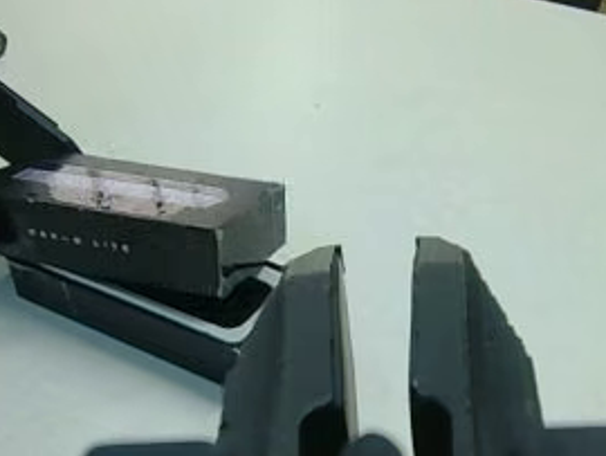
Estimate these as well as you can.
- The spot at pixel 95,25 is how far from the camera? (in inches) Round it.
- ~22 inches.
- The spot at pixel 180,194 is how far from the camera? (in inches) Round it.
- ~10 inches.
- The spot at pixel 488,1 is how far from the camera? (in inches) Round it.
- ~28 inches.
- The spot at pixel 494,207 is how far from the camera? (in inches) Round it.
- ~14 inches.
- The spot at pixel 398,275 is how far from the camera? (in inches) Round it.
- ~12 inches.
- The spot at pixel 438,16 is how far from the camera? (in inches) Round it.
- ~25 inches.
